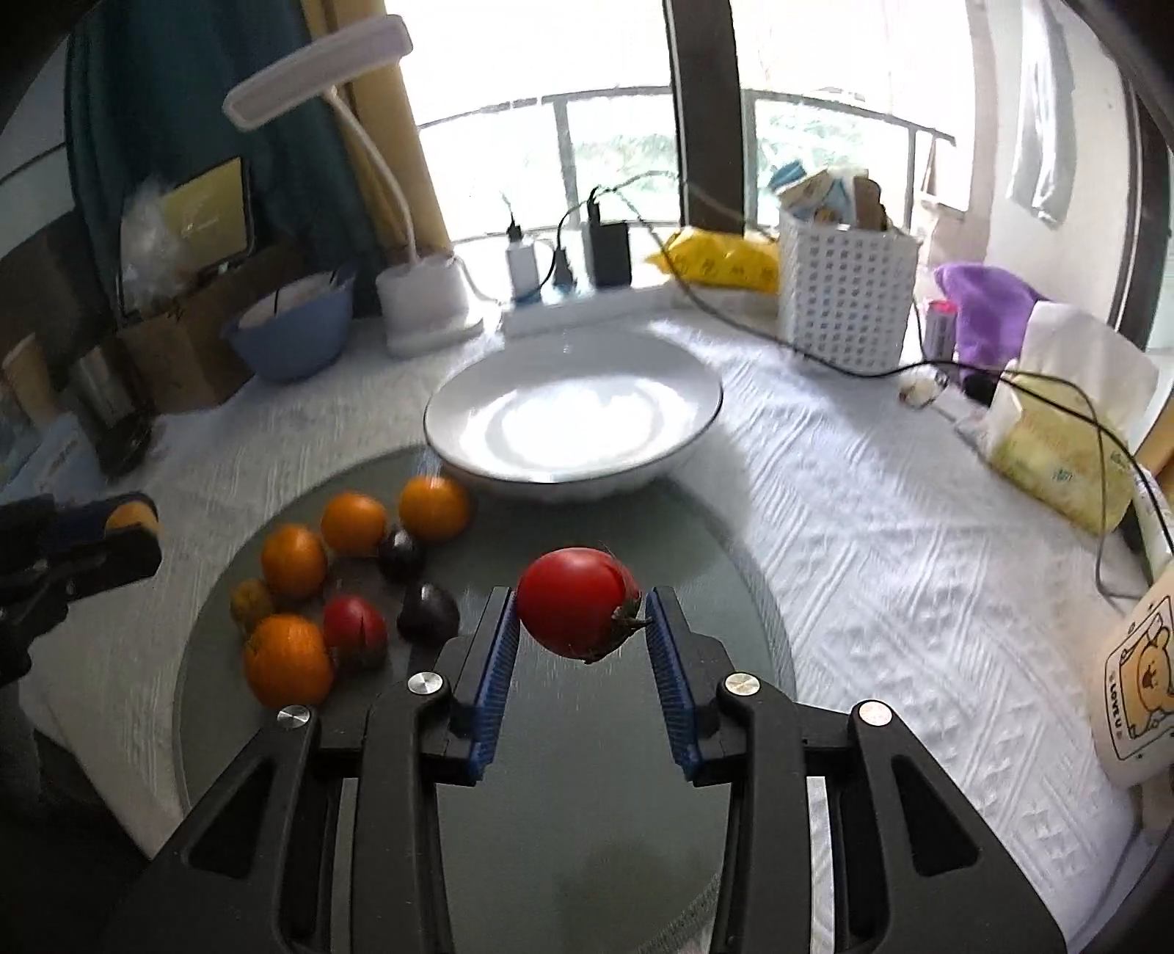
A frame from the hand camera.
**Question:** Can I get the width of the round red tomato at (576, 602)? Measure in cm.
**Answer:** 2.9 centimeters

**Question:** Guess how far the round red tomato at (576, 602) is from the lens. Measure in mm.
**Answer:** 105 millimeters

